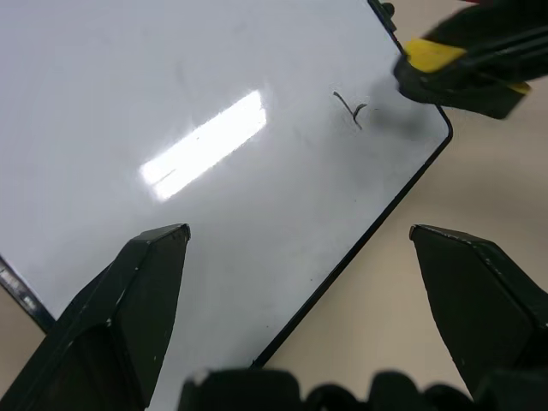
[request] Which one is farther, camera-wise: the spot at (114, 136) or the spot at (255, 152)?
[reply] the spot at (255, 152)
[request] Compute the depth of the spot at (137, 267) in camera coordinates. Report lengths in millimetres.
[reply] roughly 67 millimeters
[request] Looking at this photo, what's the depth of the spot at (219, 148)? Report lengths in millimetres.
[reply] roughly 160 millimeters
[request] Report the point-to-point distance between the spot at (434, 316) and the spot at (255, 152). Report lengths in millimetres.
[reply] roughly 111 millimeters
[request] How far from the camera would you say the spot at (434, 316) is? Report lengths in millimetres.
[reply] roughly 91 millimeters
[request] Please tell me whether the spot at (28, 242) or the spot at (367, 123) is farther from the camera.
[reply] the spot at (367, 123)
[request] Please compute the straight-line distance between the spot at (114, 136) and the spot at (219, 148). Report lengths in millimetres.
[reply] roughly 46 millimeters
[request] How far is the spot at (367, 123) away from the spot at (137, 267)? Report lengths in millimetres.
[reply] roughly 185 millimeters
